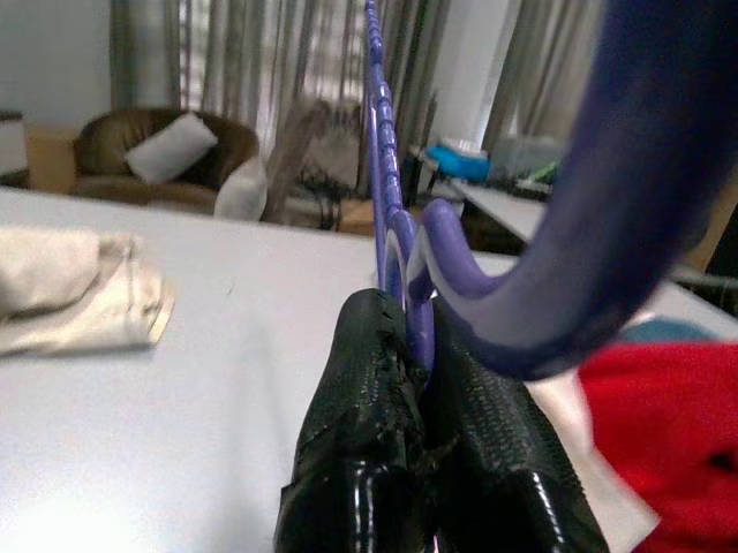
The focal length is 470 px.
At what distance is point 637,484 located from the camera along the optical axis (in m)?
0.24

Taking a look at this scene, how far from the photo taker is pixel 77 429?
309mm

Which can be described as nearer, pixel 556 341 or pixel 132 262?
pixel 556 341

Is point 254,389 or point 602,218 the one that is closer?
point 602,218

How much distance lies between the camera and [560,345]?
0.218 ft

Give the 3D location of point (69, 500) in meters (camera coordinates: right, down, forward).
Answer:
(-0.168, 0.129, 0.261)

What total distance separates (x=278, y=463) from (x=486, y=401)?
27.6 cm

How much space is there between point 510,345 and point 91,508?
0.29m

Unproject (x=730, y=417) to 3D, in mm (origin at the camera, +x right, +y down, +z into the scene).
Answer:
(198, 80, 255)

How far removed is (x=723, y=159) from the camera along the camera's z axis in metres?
0.06

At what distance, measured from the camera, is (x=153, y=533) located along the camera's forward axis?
252mm

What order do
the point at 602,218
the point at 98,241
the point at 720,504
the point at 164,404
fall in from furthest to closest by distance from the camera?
the point at 98,241, the point at 164,404, the point at 720,504, the point at 602,218

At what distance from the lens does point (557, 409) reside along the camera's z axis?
0.24m

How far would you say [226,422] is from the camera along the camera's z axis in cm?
33.7

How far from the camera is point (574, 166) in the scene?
67mm

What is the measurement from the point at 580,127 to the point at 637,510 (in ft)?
0.72

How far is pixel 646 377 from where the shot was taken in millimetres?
266

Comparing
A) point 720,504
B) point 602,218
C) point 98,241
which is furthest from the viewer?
point 98,241

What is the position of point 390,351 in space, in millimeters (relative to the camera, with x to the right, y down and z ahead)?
(3, 12, 72)

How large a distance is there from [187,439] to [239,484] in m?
0.05

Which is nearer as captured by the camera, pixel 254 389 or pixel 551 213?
pixel 551 213

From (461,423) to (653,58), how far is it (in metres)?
0.06
